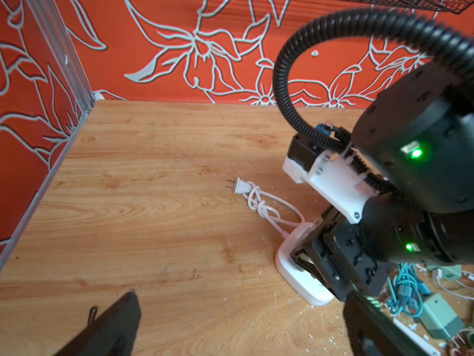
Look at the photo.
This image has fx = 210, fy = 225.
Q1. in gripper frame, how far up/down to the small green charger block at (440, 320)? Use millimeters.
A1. down by 211

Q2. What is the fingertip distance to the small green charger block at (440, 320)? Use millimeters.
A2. 374

